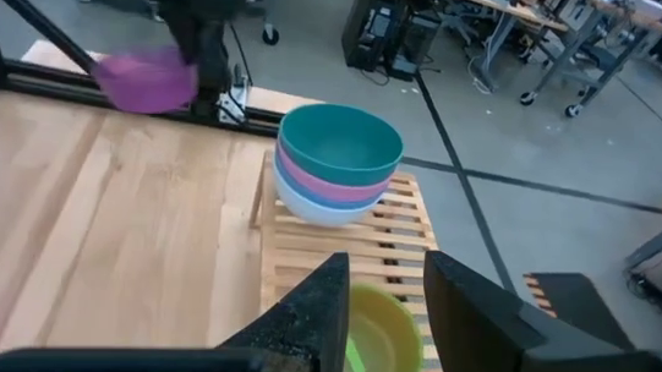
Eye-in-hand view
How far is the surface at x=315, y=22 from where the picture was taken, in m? approximately 3.40m
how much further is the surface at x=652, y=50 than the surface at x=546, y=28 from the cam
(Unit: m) approximately 2.21m
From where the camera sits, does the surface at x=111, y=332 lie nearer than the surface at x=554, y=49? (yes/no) yes
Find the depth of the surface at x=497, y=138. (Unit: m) approximately 2.97m
